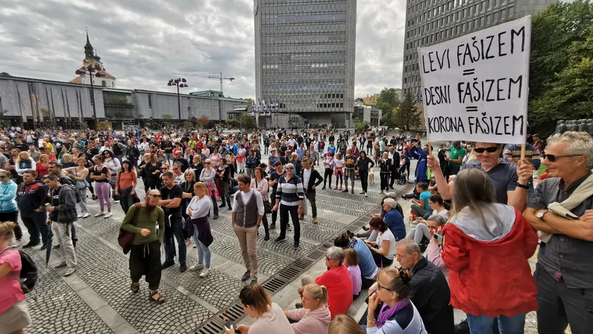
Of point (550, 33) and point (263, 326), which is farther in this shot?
point (550, 33)

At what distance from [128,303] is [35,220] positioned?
3445 mm

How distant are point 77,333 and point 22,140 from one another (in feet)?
59.3

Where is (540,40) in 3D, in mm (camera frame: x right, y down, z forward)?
(23817, -12306, 26815)

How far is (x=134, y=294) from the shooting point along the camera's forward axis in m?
4.63

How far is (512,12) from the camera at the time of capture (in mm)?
52413

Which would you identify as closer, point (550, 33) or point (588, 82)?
point (588, 82)

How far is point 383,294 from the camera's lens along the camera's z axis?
2.44m

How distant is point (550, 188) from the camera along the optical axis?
2.17 meters

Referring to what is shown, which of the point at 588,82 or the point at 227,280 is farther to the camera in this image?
the point at 588,82

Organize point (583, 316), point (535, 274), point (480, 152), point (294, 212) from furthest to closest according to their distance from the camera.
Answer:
1. point (294, 212)
2. point (480, 152)
3. point (535, 274)
4. point (583, 316)

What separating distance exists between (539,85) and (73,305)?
123 ft

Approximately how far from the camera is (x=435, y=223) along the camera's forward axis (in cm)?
435

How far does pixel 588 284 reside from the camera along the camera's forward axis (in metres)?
1.84

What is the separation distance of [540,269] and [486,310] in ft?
2.04

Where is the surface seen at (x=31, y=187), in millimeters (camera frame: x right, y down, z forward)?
(-5578, 425, 5800)

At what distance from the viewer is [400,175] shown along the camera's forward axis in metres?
12.2

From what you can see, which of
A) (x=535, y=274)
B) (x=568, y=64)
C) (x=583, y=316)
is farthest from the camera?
(x=568, y=64)

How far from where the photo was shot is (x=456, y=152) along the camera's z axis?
9391mm

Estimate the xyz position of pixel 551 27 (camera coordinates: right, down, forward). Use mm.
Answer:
(24518, -13403, 26391)

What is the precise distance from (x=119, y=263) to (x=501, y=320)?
20.6 feet

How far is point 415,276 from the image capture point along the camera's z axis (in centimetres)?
286

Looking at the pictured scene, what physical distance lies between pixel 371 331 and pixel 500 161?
2.26 m
